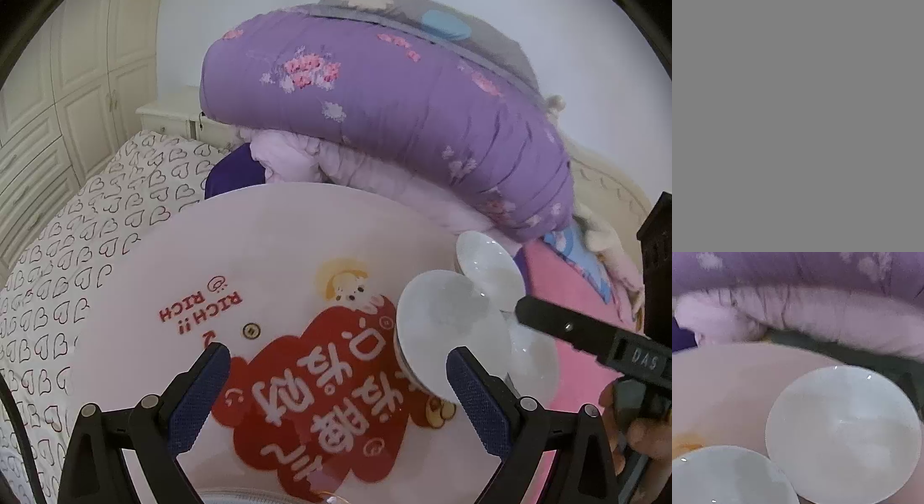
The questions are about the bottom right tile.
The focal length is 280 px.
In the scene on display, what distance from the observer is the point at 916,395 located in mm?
662

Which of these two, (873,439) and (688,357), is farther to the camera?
(688,357)

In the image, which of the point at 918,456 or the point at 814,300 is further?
the point at 814,300

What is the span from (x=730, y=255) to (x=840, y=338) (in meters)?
0.28

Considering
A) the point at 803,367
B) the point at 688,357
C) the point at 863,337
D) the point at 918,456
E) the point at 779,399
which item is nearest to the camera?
the point at 918,456

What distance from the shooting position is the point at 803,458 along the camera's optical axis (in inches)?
8.30

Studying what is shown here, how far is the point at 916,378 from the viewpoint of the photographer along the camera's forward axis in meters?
0.69

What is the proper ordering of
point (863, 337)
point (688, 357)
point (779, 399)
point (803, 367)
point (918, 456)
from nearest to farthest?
point (918, 456) < point (779, 399) < point (803, 367) < point (688, 357) < point (863, 337)

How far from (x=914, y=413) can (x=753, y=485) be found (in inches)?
5.17

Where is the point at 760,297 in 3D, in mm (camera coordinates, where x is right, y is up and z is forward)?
(-72, 174, 595)

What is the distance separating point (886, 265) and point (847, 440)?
0.28 m

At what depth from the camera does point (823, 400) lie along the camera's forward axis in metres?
0.23

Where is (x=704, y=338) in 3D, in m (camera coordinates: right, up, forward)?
(-0.214, 0.097, 0.635)

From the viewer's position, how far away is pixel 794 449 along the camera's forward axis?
0.683 ft

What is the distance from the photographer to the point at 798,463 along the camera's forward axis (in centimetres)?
20.1

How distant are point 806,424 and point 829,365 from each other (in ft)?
0.38

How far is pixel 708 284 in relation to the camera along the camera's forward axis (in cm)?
53.4

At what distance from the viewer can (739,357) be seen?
35.3 cm

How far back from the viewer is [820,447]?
0.752ft

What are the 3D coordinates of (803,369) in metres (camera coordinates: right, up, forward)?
(0.007, 0.010, 0.325)

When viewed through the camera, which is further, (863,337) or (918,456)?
(863,337)

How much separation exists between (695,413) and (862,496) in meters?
0.21

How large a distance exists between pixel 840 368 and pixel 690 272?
1.317 ft
